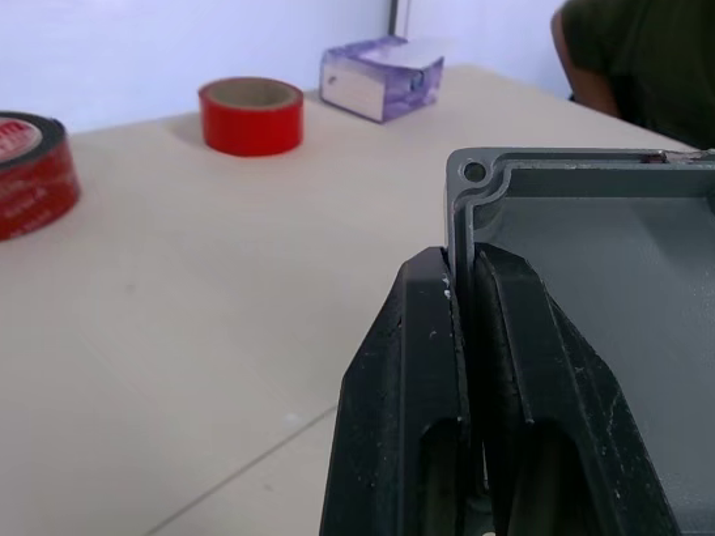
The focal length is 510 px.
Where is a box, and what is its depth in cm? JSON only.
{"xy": [379, 79], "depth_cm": 56.1}
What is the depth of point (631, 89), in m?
0.902
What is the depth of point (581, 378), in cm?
6.1
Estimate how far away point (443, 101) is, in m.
0.678
